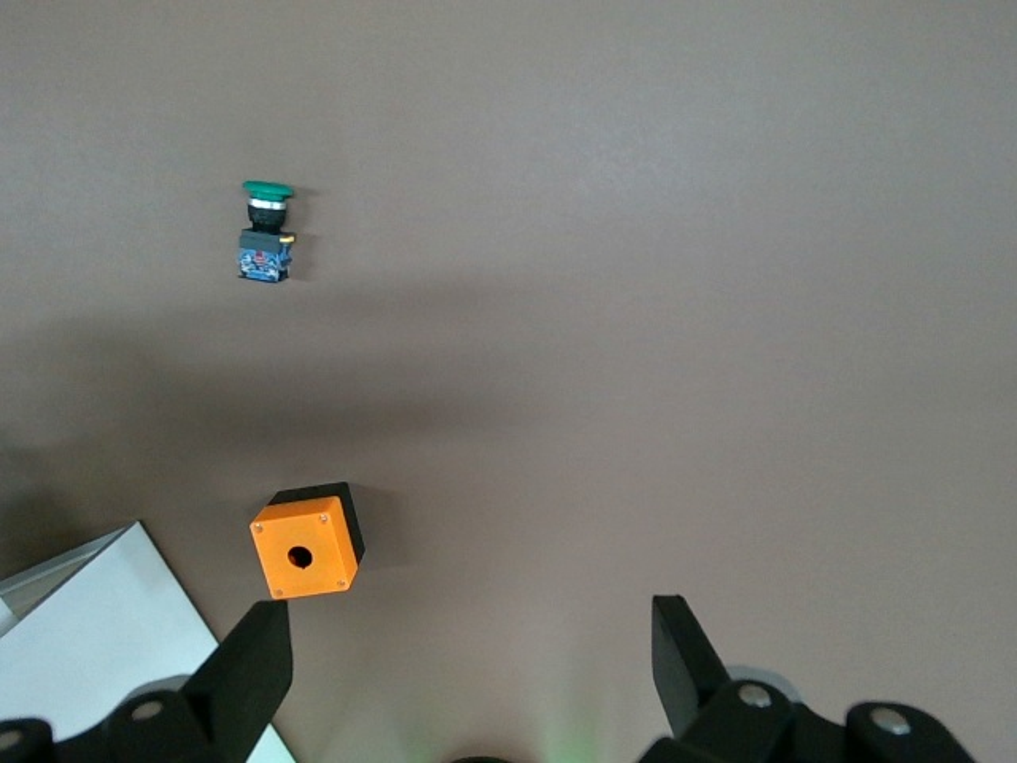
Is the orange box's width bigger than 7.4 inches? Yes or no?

No.

